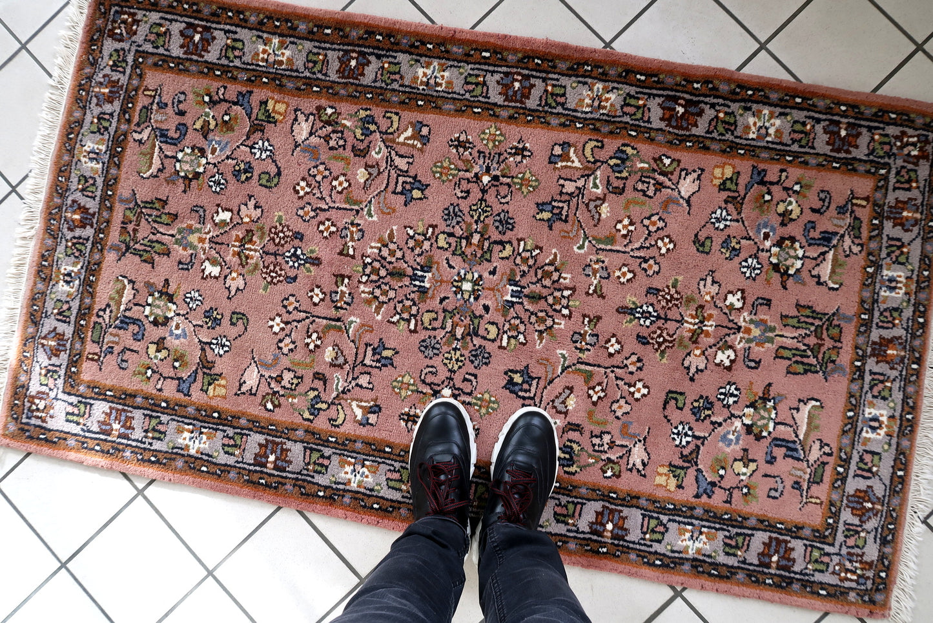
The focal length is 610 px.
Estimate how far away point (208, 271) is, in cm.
97.2
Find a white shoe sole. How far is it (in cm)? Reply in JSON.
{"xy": [465, 421], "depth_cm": 94.5}
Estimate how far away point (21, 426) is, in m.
0.971
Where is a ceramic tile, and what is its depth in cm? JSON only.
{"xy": [207, 517], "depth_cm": 96.2}
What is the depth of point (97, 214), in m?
0.983
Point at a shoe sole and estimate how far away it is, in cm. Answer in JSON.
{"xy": [496, 455], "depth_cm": 94.0}
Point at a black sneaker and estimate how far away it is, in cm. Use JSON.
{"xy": [521, 472], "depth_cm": 91.0}
